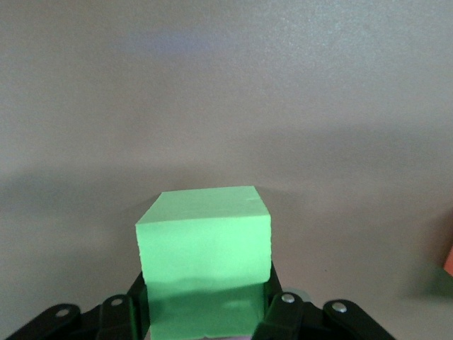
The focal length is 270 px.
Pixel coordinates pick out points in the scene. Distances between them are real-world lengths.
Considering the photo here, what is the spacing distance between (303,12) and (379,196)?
0.130 meters

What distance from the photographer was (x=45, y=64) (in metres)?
0.160

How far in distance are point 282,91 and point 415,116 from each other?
0.296 ft

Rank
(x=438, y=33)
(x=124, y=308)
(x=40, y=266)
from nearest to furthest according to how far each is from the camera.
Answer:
(x=124, y=308) < (x=438, y=33) < (x=40, y=266)

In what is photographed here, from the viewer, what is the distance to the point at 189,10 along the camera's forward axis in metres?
0.154

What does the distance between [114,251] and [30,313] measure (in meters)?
0.083

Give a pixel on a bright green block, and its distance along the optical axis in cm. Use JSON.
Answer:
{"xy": [203, 245], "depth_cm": 11.9}

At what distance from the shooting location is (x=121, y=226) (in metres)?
0.184

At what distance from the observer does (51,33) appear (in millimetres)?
156

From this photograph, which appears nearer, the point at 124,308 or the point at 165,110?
the point at 124,308

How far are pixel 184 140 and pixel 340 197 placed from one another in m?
0.112

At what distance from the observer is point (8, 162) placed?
17.3 centimetres

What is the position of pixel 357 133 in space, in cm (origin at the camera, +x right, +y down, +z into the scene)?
(8.4, -2.4, 17.8)

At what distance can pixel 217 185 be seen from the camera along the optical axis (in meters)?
0.179

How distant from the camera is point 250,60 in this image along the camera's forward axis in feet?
0.536

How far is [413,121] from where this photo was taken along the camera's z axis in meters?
0.177

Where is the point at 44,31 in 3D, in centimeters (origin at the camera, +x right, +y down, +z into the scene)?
(-10.6, -8.0, 15.6)

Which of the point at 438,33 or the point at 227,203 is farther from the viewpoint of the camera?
the point at 438,33
